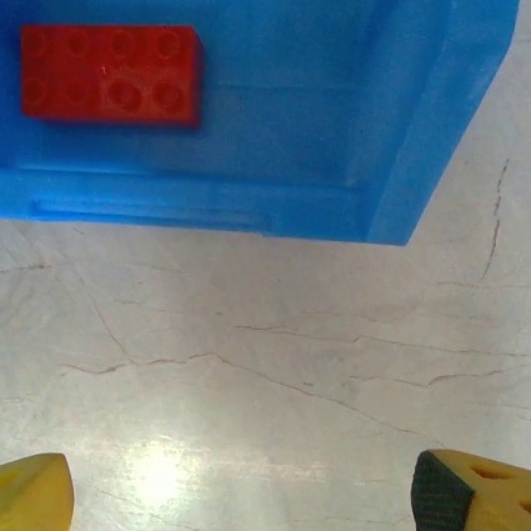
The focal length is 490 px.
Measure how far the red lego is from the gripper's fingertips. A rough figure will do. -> Approx. 6 inches.
